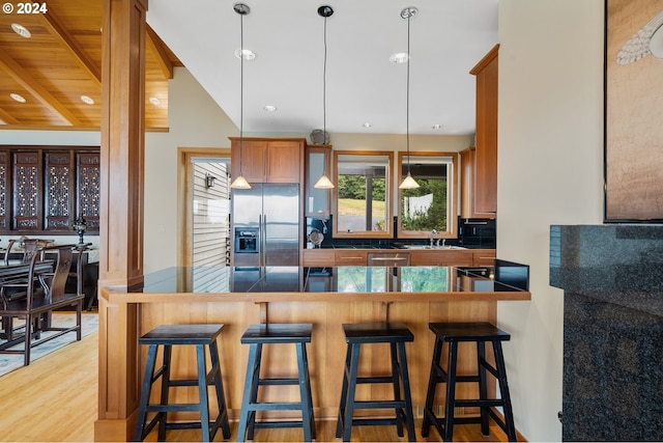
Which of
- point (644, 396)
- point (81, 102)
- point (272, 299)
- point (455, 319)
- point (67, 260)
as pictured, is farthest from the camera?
point (81, 102)

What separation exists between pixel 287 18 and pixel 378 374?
2.48 metres

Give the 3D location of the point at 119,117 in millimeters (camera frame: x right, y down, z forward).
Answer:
(-1276, -624, 1874)

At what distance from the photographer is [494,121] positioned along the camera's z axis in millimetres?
2109

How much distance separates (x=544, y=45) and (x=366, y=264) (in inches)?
123

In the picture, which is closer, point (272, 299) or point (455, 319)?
point (272, 299)

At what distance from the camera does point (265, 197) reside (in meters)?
4.16

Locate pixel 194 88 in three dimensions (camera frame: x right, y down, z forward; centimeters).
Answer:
(-211, -204, 479)

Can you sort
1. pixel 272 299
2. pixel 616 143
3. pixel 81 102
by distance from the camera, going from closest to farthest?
pixel 616 143 → pixel 272 299 → pixel 81 102

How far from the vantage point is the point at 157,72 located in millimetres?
4684

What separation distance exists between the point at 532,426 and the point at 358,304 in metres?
1.13

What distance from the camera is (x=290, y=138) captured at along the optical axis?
4.24 m

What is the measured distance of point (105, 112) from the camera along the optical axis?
1.87m

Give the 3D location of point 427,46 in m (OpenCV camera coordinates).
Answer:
(0.76, -1.38, 2.46)

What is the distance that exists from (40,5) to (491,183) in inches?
182

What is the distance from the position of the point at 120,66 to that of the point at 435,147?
424 centimetres

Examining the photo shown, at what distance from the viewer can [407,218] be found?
497cm

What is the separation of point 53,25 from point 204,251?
3.56 m

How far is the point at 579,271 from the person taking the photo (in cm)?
107

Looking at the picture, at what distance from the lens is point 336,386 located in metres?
1.99

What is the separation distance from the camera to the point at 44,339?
3.15m

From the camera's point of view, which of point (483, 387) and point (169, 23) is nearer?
point (483, 387)

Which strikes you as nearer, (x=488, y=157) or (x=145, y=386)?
(x=145, y=386)
